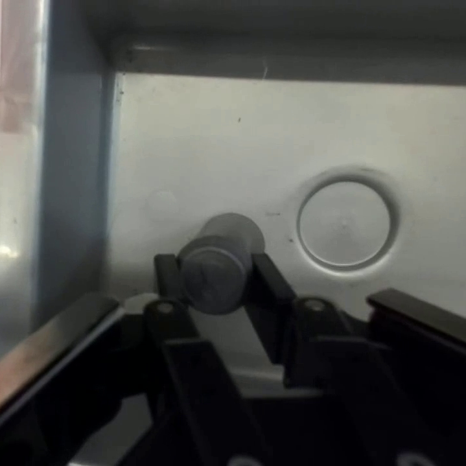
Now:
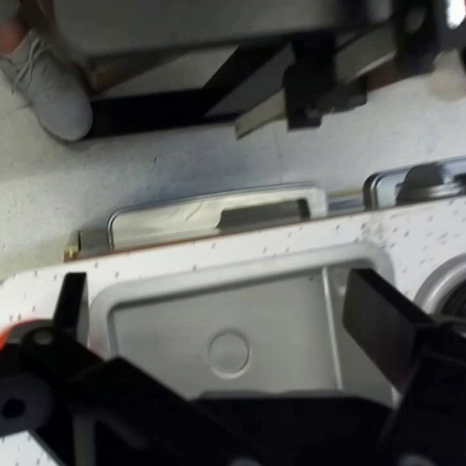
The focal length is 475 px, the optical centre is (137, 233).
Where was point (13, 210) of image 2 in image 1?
hidden
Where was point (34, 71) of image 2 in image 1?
out of view
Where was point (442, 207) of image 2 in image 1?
out of view
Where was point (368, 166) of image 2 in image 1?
out of view
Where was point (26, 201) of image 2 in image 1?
hidden
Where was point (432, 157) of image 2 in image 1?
out of view
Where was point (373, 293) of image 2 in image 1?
on the gripper
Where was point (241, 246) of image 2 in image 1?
out of view
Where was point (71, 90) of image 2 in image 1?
out of view
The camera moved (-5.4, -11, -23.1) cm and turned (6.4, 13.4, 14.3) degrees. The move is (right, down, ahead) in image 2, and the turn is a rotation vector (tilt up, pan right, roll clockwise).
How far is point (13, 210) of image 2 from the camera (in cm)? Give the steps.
Match in image 1: hidden, so can't triangulate
Depth by eye: about 89.2 cm
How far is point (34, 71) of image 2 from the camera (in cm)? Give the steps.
Match in image 1: out of view, so can't triangulate
Depth by eye: about 80.6 cm
